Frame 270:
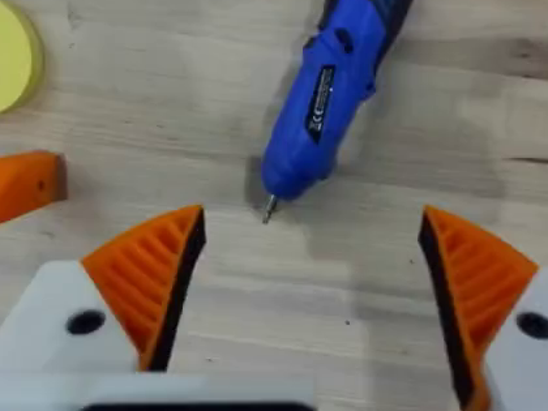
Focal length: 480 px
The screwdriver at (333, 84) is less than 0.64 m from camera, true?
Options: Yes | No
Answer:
Yes
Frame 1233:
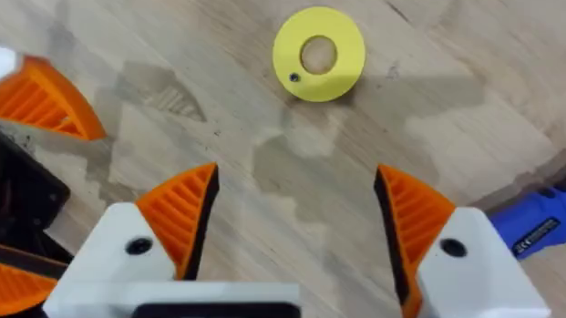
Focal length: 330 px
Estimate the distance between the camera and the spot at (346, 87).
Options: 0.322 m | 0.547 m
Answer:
0.322 m
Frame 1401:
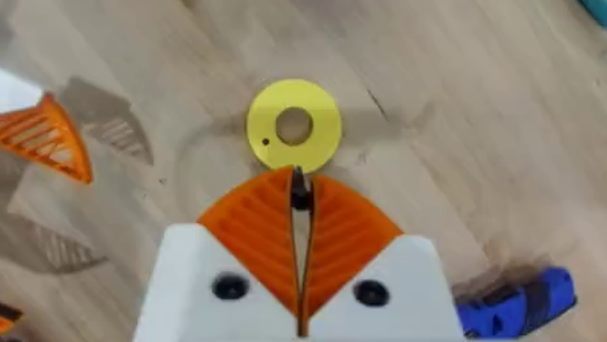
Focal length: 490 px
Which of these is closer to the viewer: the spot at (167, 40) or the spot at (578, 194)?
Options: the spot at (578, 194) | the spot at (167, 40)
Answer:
the spot at (167, 40)
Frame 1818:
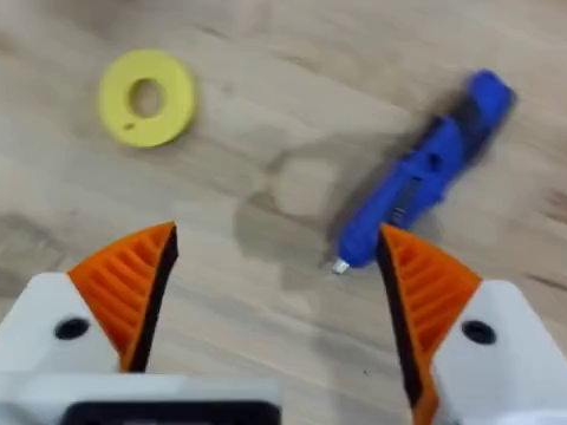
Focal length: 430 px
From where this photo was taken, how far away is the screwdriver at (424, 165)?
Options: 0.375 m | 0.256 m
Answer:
0.375 m
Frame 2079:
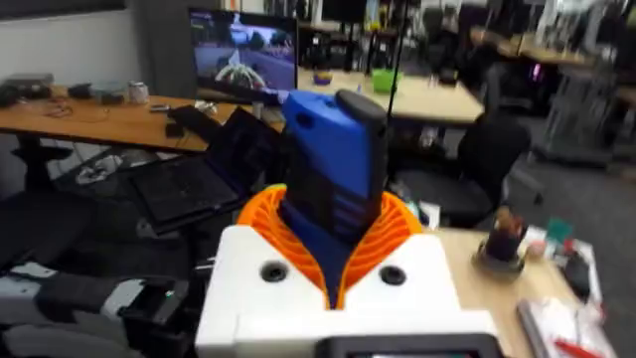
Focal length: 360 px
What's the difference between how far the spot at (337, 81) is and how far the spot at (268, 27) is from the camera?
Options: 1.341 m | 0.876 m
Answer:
1.341 m
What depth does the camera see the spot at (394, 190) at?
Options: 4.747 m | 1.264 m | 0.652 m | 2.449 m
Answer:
1.264 m
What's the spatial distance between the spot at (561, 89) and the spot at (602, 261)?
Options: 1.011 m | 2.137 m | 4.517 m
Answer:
2.137 m
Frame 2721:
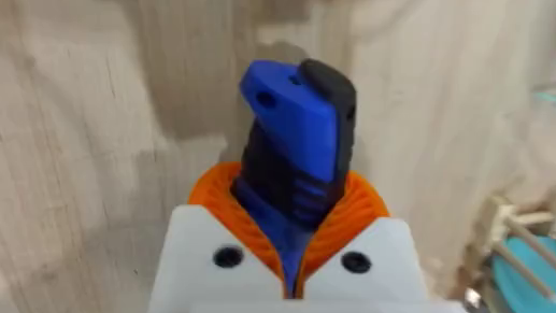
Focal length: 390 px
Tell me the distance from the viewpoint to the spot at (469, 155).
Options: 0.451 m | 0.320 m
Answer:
0.320 m
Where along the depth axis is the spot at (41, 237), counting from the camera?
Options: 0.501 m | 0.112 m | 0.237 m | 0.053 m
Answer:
0.237 m
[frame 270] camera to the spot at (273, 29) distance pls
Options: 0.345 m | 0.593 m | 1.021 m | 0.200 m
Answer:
0.345 m
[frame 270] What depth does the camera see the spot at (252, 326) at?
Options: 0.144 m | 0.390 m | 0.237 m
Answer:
0.390 m
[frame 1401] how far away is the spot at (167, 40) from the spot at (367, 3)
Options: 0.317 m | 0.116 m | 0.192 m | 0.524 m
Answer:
0.192 m
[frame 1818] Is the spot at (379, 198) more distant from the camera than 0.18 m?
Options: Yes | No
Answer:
Yes
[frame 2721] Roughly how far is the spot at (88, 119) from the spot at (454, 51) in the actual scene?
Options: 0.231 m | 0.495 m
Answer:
0.231 m
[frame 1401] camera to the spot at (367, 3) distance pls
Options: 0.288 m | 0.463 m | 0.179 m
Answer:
0.463 m
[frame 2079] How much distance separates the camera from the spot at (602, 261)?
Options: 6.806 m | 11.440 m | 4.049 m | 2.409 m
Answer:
2.409 m
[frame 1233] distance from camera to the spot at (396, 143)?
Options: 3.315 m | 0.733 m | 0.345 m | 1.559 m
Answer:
0.345 m
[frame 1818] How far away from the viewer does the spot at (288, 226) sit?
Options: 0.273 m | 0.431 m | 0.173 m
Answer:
0.431 m
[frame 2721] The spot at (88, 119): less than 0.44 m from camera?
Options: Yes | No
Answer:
Yes
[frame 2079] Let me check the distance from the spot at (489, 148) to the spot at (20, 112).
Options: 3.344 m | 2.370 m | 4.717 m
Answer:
2.370 m
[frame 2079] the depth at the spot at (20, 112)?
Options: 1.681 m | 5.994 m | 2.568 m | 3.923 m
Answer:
1.681 m
